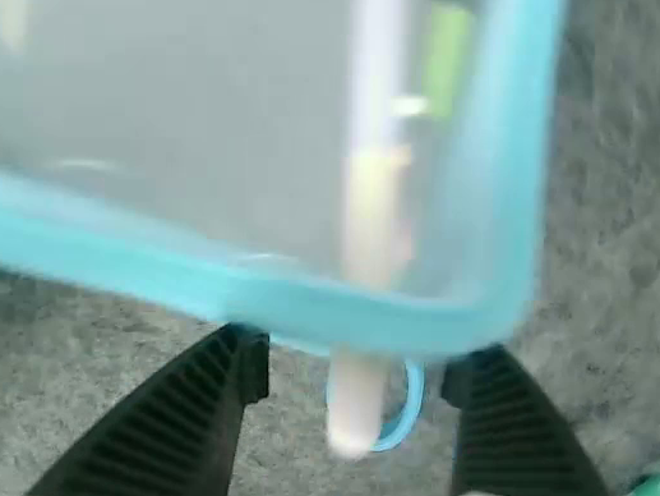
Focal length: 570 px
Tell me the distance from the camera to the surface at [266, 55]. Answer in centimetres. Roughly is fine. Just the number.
19

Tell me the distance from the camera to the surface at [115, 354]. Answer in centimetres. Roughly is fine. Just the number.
24

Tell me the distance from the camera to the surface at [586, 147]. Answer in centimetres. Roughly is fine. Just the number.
20

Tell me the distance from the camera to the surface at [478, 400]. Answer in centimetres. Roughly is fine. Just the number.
10

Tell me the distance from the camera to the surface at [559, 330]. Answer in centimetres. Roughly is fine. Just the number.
23

